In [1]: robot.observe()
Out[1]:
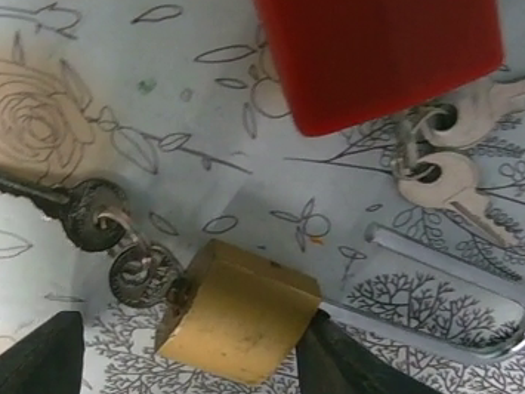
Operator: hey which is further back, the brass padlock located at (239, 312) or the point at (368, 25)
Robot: It's the brass padlock located at (239, 312).
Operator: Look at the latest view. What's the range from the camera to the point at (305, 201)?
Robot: Roughly 133 mm.
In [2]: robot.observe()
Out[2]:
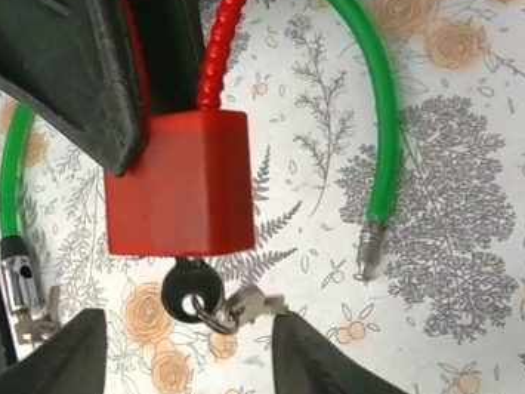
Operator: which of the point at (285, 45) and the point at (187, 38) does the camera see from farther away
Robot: The point at (285, 45), by depth.
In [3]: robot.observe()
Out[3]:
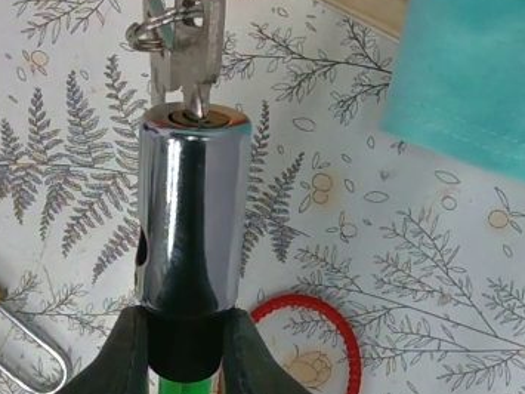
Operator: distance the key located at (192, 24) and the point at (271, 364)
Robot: It's about 69 mm.
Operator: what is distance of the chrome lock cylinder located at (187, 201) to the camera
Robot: 128 mm, roughly.
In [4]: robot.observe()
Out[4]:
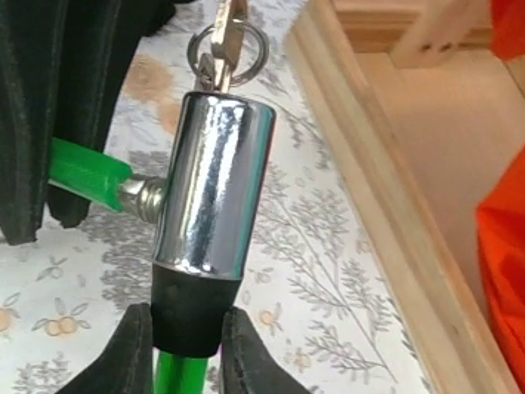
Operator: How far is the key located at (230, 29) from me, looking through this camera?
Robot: About 145 mm from the camera.
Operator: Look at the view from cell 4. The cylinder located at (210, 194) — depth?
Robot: Approximately 137 mm.
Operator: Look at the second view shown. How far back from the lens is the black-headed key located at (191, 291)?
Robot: The depth is 144 mm.
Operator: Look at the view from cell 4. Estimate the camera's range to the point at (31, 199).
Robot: The point at (31, 199) sits about 162 mm away.
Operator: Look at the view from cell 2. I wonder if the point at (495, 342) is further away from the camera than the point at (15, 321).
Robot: No
